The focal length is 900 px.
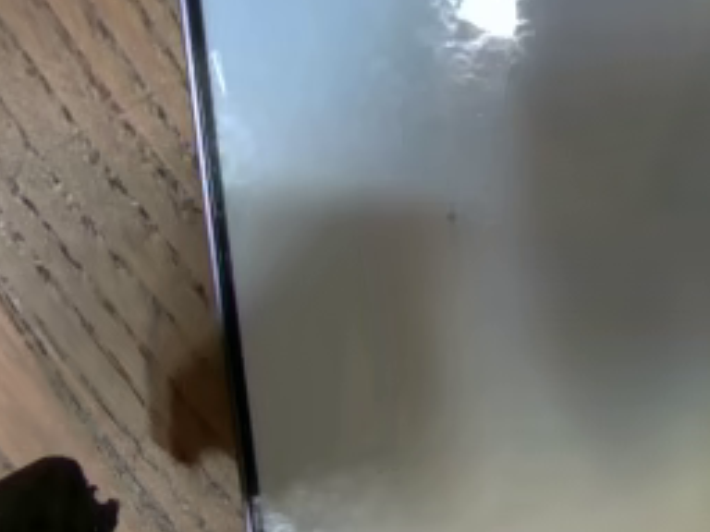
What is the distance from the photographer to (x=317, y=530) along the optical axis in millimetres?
99

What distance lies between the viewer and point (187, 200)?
10.3 cm

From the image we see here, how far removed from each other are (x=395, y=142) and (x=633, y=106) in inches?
0.83

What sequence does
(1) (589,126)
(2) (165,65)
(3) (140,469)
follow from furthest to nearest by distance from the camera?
(3) (140,469) > (2) (165,65) > (1) (589,126)

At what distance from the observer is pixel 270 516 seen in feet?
0.327

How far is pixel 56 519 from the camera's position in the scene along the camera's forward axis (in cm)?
9.8

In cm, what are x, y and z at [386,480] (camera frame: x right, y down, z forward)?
(0.4, 2.1, 9.4)

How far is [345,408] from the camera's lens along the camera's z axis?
0.300ft

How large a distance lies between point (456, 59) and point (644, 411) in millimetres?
38

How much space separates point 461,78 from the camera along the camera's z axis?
0.076 metres

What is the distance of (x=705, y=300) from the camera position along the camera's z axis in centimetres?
7.8

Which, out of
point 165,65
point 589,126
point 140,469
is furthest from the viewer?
point 140,469

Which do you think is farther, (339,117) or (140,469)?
(140,469)

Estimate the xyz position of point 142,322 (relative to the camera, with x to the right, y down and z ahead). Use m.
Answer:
(-0.023, 0.006, 0.110)

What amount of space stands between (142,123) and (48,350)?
31 millimetres

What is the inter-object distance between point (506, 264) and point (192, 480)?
0.055 m

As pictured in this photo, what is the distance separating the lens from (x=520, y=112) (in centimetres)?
7.6

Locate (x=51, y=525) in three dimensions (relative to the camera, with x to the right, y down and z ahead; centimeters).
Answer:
(-2.9, 2.5, 9.7)

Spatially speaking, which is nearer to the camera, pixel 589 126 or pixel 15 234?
pixel 589 126

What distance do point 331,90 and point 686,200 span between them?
0.032m

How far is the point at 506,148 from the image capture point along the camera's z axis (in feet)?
0.253

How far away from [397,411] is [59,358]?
0.046 meters

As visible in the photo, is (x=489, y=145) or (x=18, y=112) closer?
(x=489, y=145)
